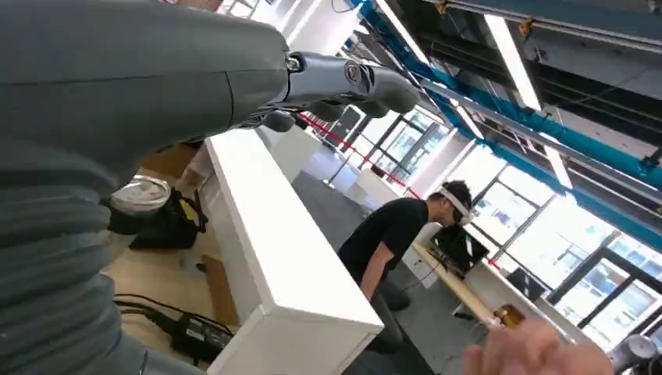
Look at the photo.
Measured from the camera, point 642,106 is 2.54 metres away.
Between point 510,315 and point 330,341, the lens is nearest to point 330,341.
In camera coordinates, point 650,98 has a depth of 2.53 metres.
